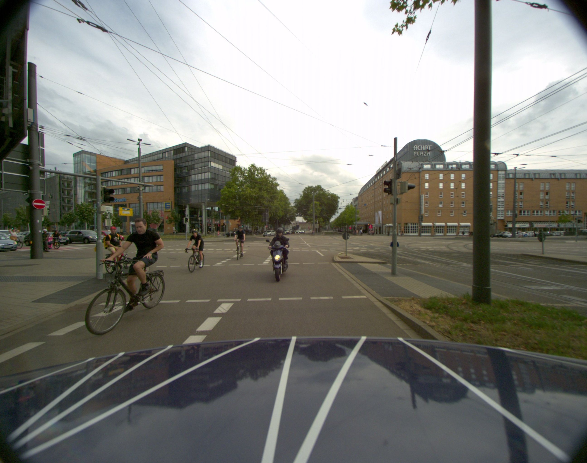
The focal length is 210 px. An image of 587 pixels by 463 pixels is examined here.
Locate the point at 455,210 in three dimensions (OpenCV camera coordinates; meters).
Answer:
(48.61, -7.17, 62.24)

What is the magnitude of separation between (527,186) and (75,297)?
317ft

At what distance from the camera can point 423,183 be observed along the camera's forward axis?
6189cm

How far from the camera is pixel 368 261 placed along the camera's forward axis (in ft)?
33.0

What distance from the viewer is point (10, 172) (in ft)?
38.3

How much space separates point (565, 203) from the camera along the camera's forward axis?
62813 mm

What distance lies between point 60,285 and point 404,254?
16.7m

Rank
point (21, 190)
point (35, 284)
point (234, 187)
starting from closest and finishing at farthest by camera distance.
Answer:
point (35, 284) < point (21, 190) < point (234, 187)

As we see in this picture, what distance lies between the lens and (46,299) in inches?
208

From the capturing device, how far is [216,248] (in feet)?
61.4

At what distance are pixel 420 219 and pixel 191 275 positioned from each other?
65399 mm

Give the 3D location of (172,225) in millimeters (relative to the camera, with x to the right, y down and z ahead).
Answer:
(-37873, -2668, 64053)

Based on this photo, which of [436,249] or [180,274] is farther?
[436,249]

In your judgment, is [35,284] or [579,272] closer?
[35,284]

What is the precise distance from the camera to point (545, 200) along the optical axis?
62552 mm

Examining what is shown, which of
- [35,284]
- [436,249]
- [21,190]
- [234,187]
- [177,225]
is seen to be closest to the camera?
[35,284]

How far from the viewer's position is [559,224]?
62309 mm

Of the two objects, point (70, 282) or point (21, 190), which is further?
point (21, 190)

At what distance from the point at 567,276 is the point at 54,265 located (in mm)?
22056

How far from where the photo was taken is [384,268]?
8.59 metres

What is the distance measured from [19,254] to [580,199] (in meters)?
118

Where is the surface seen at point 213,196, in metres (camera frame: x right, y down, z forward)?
(-24.26, -11.17, 61.65)

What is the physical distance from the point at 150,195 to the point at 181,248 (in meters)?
59.3
